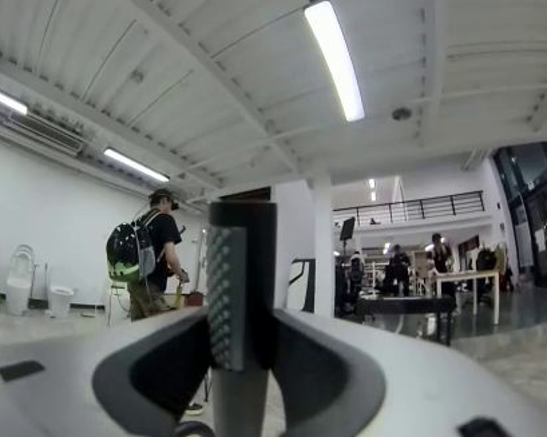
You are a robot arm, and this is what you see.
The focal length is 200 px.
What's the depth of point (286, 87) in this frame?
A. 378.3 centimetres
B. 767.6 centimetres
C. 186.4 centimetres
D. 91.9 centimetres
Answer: C
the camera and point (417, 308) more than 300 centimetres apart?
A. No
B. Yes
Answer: A
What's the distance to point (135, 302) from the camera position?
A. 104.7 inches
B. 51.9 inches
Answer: B
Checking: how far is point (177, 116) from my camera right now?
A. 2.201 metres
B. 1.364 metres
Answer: A
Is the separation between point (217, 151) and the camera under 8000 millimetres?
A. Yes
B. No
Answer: A
